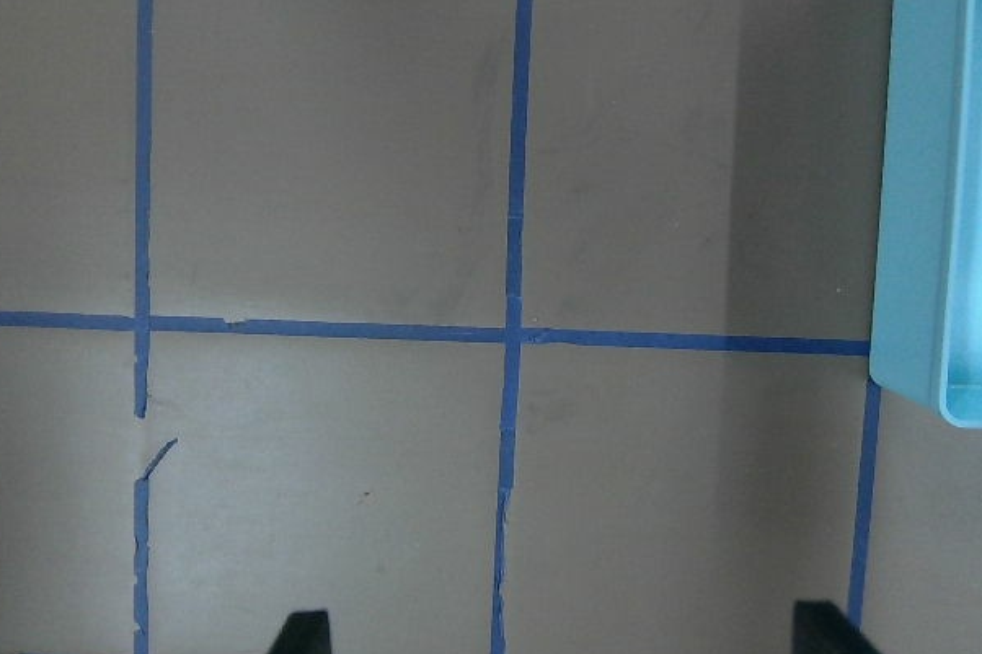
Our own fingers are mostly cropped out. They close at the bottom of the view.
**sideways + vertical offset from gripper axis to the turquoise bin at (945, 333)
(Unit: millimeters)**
It's 220 millimeters right and 44 millimeters up.

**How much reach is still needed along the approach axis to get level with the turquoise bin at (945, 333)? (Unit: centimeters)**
It's 24.0 centimeters.

